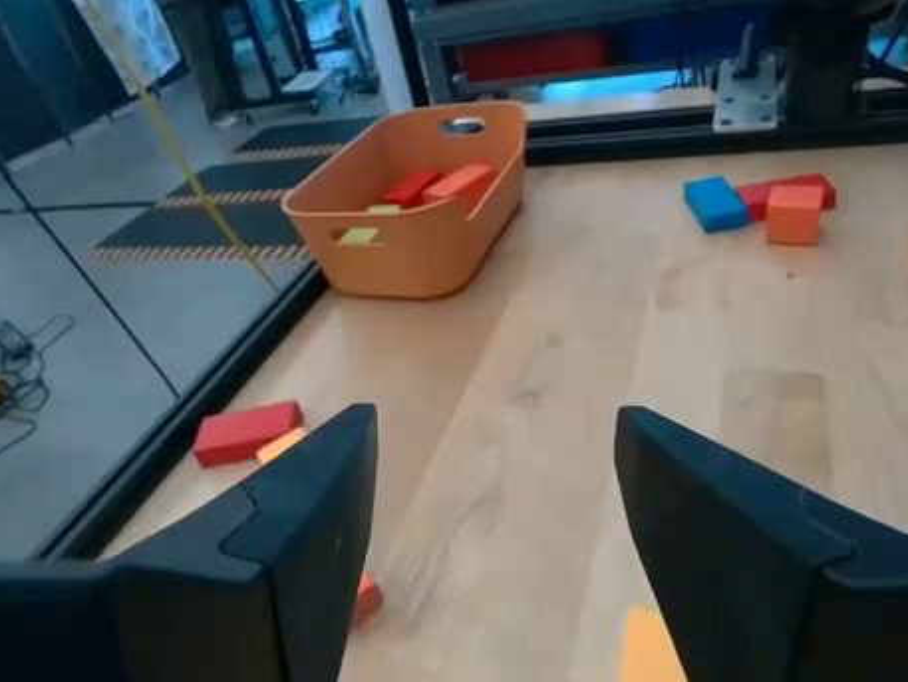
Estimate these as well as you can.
[request] Splitting the photo down the middle, which half would be safe to throw away if the small light-blue block at (718, 205) is needed, right or left?
[reply] left
[request] To tow the small light-blue block at (718, 205) further from the centre of the photo, which side of it should the rope be tied to, right or left?
[reply] right
